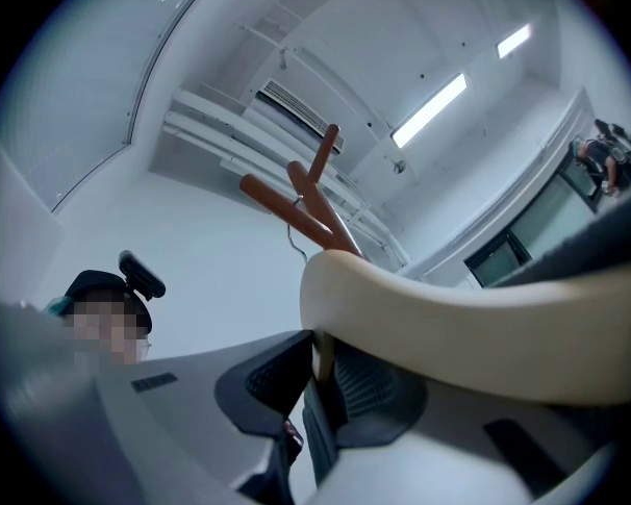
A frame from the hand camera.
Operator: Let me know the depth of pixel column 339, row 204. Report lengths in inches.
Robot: 63 inches
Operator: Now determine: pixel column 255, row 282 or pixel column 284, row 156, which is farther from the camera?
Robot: pixel column 284, row 156
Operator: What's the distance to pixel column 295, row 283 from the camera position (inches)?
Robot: 43 inches
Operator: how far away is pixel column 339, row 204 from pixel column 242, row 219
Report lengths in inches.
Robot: 39 inches
